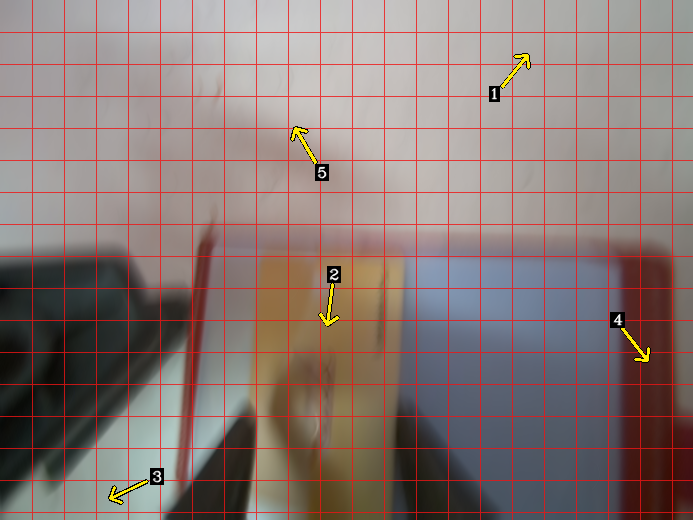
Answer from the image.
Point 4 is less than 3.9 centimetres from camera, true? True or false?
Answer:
False.
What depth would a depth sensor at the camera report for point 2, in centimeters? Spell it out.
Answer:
Ten centimetres.
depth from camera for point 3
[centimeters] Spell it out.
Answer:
Thirteen centimetres.
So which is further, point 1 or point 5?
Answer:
Point 5.
